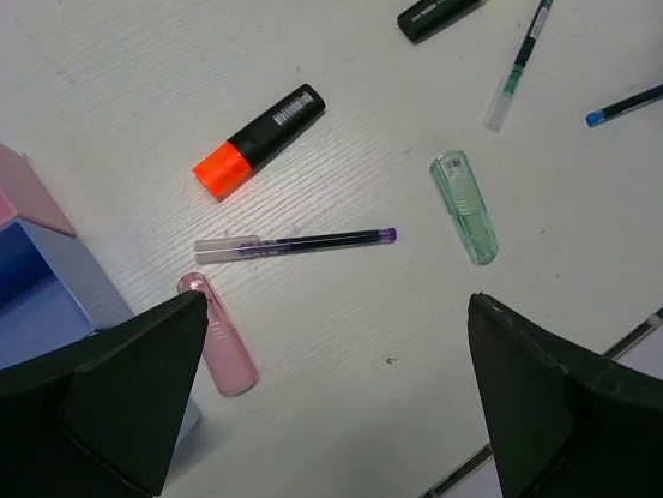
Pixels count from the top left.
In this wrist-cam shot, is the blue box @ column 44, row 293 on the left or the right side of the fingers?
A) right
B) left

B)

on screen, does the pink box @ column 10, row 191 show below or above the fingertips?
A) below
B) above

B)

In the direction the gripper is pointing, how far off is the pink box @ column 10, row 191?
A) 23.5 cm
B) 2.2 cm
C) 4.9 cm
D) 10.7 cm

D)

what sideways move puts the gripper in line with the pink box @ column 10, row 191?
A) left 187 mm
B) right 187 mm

A)

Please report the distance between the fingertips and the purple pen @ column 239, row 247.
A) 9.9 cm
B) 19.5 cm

B)

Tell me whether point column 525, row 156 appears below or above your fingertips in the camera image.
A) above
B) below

A)

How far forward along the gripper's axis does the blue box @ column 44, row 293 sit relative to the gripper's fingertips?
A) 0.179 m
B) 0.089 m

B)

